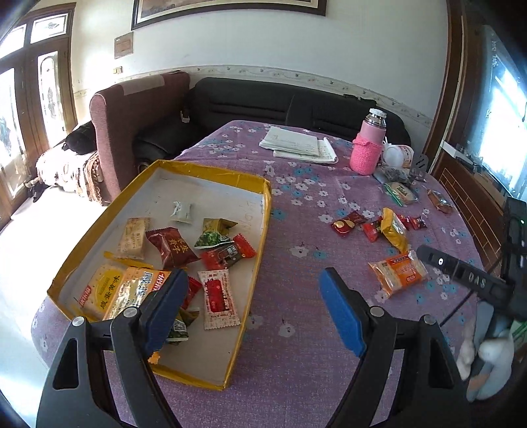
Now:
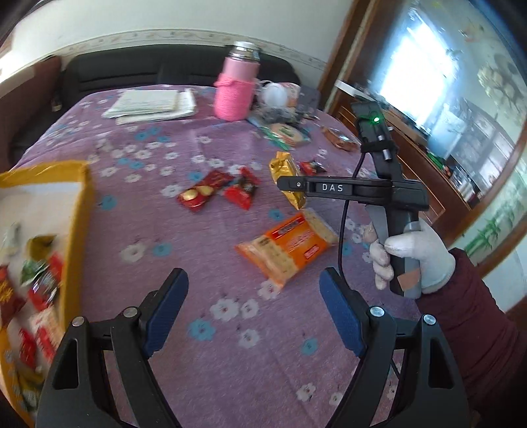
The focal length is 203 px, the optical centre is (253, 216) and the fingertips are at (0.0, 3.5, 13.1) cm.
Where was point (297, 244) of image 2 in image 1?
[403, 271]
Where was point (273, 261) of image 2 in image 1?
[389, 277]
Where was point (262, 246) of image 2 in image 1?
[383, 266]
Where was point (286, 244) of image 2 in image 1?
[397, 269]
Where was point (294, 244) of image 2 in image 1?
[401, 270]
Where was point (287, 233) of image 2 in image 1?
[398, 263]
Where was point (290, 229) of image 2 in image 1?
[400, 260]
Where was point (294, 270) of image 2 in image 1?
[399, 286]
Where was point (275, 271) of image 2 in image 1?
[388, 284]
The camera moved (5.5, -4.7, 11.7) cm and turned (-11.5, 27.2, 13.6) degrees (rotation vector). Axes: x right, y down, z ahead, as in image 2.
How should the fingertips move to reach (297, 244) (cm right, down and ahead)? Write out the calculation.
In image 1: (403, 271)
Lens distortion: too large to triangulate
Depth ≈ 22.5 cm
Right of the camera ≈ 5.0 cm
Down from the camera ≈ 3.2 cm
From the fingertips = (right, down, depth) - fingertips = (5.0, 3.2, 22.5) - (0.0, 3.5, 13.1) = (5.0, -0.3, 9.4) cm
Would closing now pinch that exact spot? no
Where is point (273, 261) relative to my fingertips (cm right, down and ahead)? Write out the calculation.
In image 1: (389, 277)
Lens distortion: too large to triangulate
Depth ≈ 20.3 cm
Right of the camera = (x - centre x) · depth / focal length = (273 - 253) · 20.3 / 203 = 2.0 cm
Down from the camera = (y - centre y) · depth / focal length = (261 - 216) · 20.3 / 203 = 4.5 cm
From the fingertips = (right, down, depth) - fingertips = (2.0, 4.5, 20.3) - (0.0, 3.5, 13.1) = (2.0, 1.0, 7.2) cm
Would closing now pinch that exact spot? no
